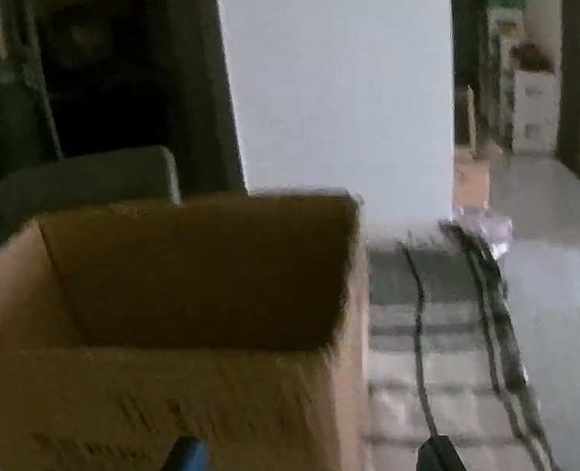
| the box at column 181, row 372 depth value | 6.4 inches |
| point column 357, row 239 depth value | 8.7 inches |
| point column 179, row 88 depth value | 58.2 inches |
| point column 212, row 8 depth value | 46.6 inches |
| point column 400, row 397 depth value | 12.7 inches |
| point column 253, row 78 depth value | 49.8 inches |
